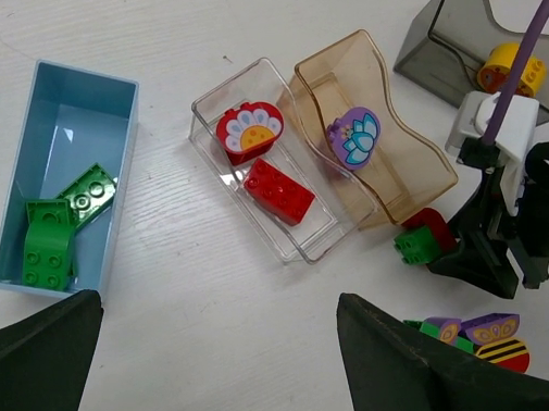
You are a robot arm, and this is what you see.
**If a robot misplaced the red lego at x=282, y=196 onto the green brick at x=418, y=247's location, which direction in the image fixes it, left or right?**
Left

**Measured horizontally, which side edge of the photo is a longer distance from the light blue bin at x=79, y=124: left or right?**
Right

**A hand reaching in from which edge of the photo is less likely to knock the green brick at x=418, y=247, right or left?**
Left

**Assuming x increases rightward, does the light blue bin at x=79, y=124 have a smaller x-coordinate than the image's centre pixel?**
Yes

